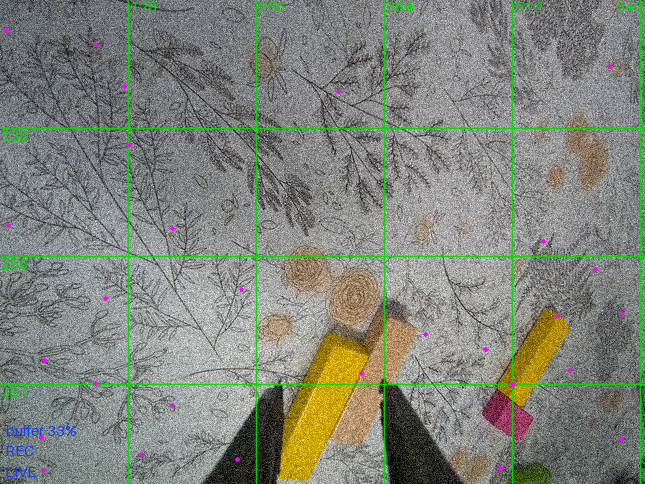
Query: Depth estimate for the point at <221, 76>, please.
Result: 0.131m
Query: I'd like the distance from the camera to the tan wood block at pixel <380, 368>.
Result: 0.188m
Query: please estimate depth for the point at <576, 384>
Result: 0.341m
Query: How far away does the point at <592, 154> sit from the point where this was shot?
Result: 0.250m
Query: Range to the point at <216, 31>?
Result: 0.126m
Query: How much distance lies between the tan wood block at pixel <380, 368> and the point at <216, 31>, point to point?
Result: 0.203m
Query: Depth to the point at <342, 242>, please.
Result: 0.173m
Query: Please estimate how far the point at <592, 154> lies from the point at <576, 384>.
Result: 0.273m
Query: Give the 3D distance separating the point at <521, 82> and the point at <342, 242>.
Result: 0.177m
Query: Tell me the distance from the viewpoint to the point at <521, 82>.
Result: 0.200m
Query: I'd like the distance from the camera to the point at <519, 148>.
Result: 0.214m
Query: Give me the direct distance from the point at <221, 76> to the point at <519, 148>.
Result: 0.221m
